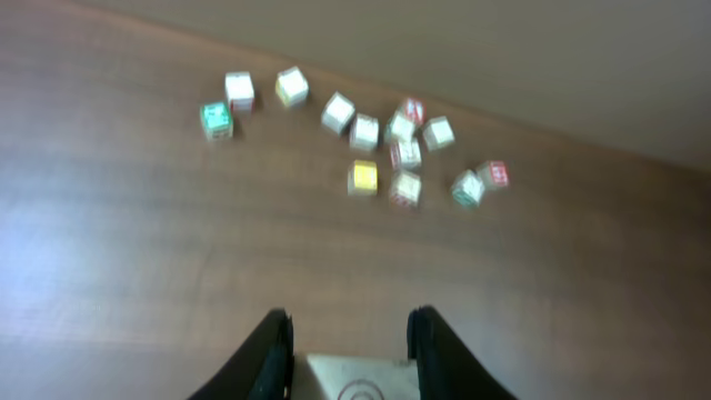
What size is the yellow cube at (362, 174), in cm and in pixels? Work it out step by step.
Actual size ≈ 4.2 cm
Opposite edges: (362, 161), (362, 195)
Size in pixels = 195 - 161 = 34 px
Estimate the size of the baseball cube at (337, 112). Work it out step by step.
Actual size ≈ 4.3 cm
Opposite edges: (328, 127), (347, 99)
Size in pixels = sqrt((347 - 328)^2 + (127 - 99)^2) = 34 px
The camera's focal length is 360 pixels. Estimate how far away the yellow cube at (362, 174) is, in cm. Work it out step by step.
Depth = focal length * actual size / size in pixels = 360 * 4.2 / 34 = 44.5 cm
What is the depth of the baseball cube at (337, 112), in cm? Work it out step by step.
Depth = focal length * actual size / size in pixels = 360 * 4.3 / 34 = 45.5 cm
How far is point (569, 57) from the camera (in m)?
0.461
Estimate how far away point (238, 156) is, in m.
0.440
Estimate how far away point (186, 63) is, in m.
0.453
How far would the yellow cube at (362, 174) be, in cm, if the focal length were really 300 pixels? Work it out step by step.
Depth = focal length * actual size / size in pixels = 300 * 4.2 / 34 = 37.1 cm
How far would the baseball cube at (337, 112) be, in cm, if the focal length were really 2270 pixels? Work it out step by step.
Depth = focal length * actual size / size in pixels = 2270 * 4.3 / 34 = 287.1 cm
